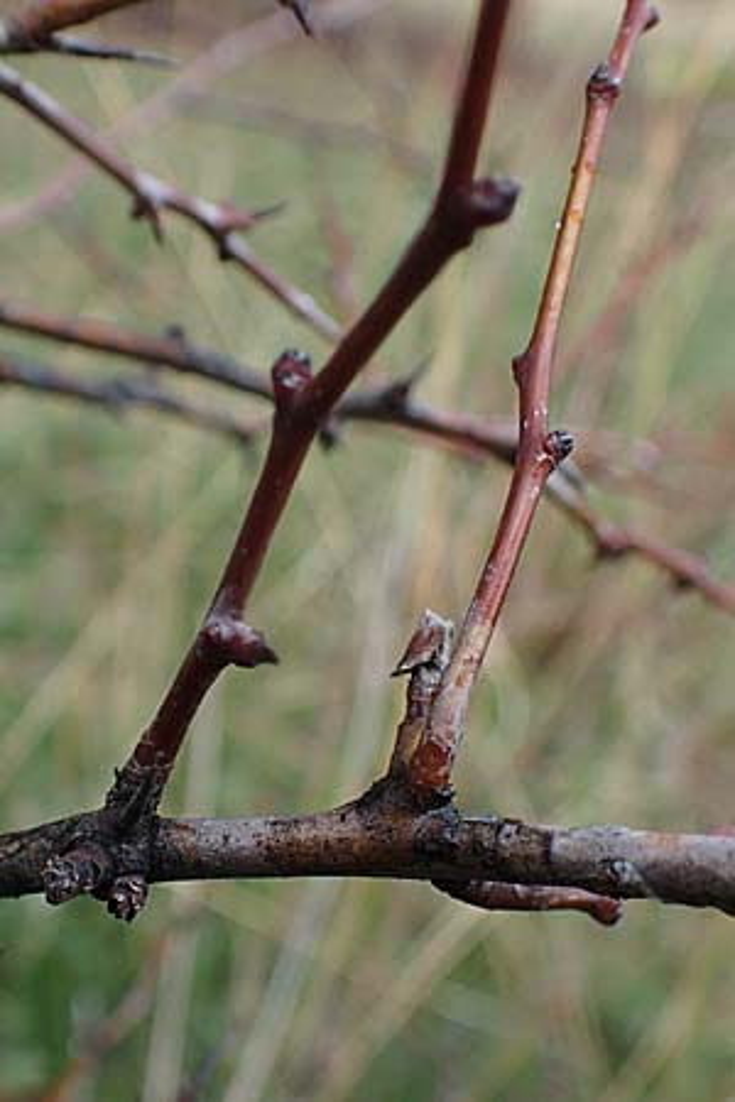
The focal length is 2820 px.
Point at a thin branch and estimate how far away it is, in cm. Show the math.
Location: (532, 899)
Edge pixels: (434, 885), (621, 909)
Size in pixels = sqrt((621 - 434)^2 + (909 - 885)^2) = 189 px
Real size: about 2.0 cm
Distance from the camera = focal length * real size / size in pixels = 2820 * 2.0 / 189 = 29.8 cm
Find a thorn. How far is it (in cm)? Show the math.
Location: (106, 52)
Edge pixels: (45, 42), (177, 62)
Size in pixels = sqrt((177 - 45)^2 + (62 - 42)^2) = 134 px
Real size: about 1.9 cm
Distance from the camera = focal length * real size / size in pixels = 2820 * 1.9 / 134 = 40.0 cm
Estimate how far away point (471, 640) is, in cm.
29.5
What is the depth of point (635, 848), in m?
0.282
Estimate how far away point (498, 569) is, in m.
0.299
